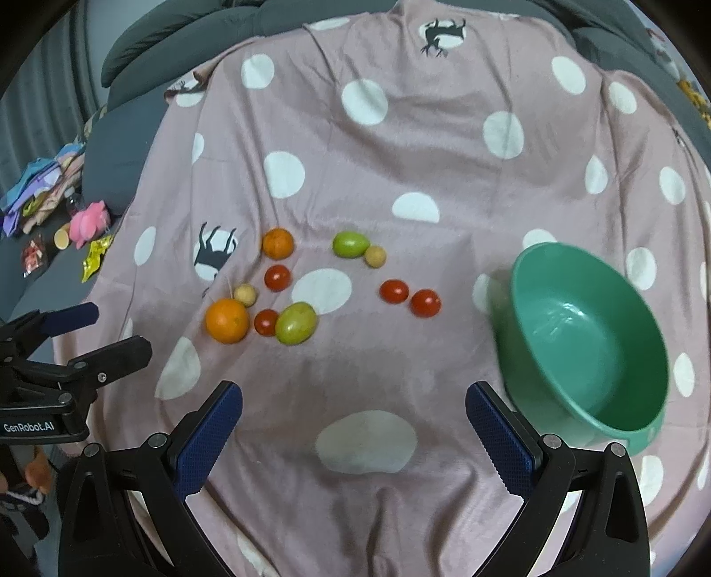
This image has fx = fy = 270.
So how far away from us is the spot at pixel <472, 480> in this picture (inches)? Around 5.4 inches.
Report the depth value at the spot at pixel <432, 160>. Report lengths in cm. Around 33.6 centimetres.
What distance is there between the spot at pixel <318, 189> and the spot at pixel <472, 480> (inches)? Around 14.7 inches.
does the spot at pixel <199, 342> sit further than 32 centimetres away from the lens Nope.
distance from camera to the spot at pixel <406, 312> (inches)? Around 11.0 inches.
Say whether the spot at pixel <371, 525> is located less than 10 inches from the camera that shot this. Yep.
